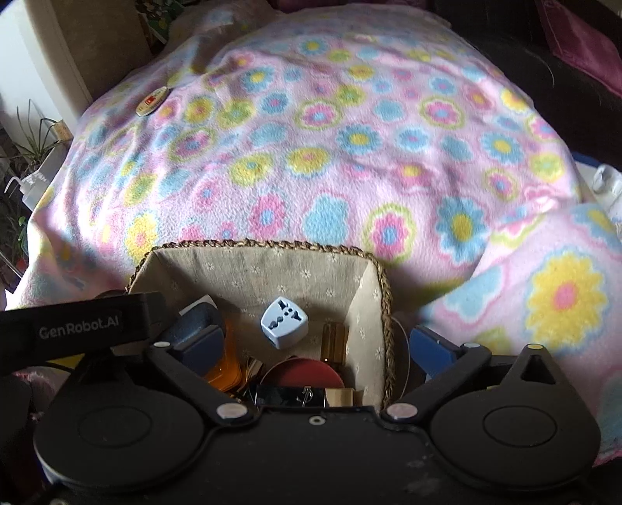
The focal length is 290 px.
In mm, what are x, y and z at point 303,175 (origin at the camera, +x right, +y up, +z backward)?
(-16, 82, -287)

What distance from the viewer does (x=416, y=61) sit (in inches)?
15.92

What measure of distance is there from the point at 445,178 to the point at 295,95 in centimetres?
26.3

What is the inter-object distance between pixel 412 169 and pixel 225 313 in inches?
9.83

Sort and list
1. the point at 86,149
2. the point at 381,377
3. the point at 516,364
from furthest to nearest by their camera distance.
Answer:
the point at 86,149 > the point at 381,377 > the point at 516,364

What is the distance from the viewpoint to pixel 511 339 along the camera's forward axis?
12.3cm

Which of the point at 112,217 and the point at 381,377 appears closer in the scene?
the point at 381,377

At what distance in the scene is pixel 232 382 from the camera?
0.227m

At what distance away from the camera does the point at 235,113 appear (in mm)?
389

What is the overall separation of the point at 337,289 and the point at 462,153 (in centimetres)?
22.3

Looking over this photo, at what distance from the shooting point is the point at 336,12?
0.628m

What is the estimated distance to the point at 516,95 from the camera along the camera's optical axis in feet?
1.091

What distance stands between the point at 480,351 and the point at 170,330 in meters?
0.223

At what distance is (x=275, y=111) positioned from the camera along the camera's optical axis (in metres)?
0.383

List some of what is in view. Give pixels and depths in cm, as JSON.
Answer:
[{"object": "brown bottle", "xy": [333, 342], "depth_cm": 26.5}, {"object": "red round lid", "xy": [303, 372], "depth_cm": 22.9}, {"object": "light blue plug adapter", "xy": [283, 321], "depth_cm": 24.7}]

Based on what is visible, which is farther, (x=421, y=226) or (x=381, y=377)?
(x=421, y=226)

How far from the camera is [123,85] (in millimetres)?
473

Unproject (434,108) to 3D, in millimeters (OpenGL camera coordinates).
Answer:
(165, 211, -352)
